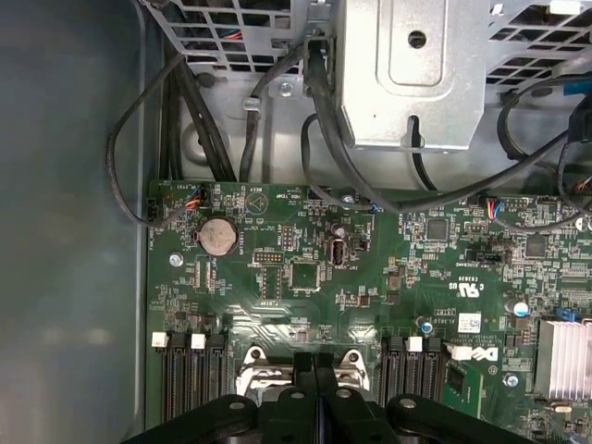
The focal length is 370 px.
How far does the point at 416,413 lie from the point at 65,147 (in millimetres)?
145

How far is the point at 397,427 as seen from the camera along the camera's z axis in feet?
0.345

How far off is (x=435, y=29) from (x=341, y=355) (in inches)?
6.56

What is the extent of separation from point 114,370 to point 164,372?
0.113ft

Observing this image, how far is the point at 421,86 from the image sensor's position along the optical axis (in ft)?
0.400

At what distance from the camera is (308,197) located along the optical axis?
201 mm

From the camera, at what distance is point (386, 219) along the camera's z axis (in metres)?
0.207

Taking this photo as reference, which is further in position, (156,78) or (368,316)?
(368,316)

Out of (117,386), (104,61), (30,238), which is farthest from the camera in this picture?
(117,386)

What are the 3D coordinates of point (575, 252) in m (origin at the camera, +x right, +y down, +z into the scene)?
(0.162, 0.015, 0.209)

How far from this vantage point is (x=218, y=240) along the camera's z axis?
0.199 metres

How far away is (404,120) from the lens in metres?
0.122

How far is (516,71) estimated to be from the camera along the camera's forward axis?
18.9 cm

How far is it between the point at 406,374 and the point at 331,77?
165 millimetres

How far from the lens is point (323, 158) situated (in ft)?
0.711

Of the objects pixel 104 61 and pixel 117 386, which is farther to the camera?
pixel 117 386

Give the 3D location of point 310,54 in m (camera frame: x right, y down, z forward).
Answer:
(0.006, -0.067, 0.141)

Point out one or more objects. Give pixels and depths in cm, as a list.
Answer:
- metal drive cage [415,73]: 12.1 cm
- finned heatsink [562,357]: 20.2 cm
- coin battery [216,236]: 19.9 cm
